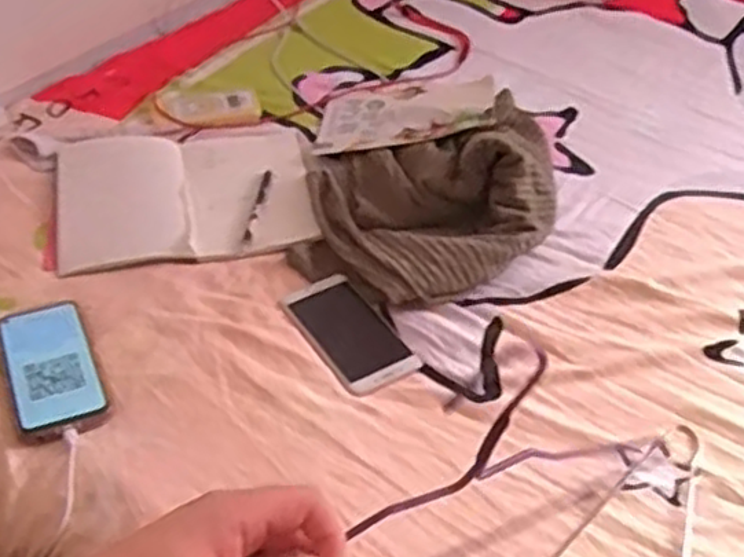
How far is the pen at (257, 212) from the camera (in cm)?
96.2
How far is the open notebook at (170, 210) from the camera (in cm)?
96.4
